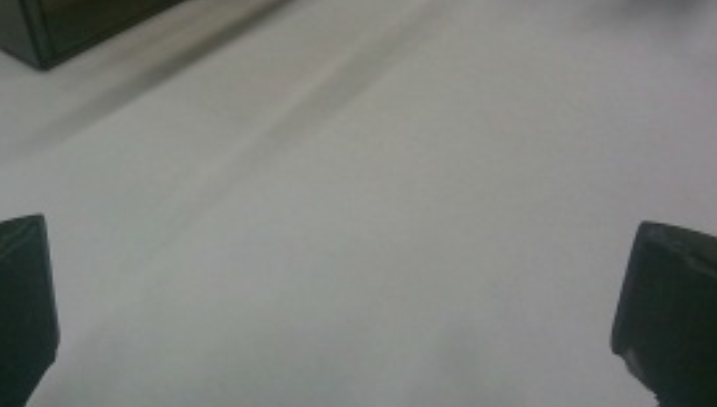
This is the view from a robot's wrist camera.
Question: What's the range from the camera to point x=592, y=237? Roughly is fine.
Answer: 0.20 m

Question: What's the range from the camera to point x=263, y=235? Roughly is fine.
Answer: 0.18 m

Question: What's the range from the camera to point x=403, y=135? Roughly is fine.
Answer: 0.23 m

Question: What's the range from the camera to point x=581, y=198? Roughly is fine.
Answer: 0.22 m

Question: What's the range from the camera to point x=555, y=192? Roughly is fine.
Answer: 0.22 m

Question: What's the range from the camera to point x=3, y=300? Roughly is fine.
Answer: 0.07 m

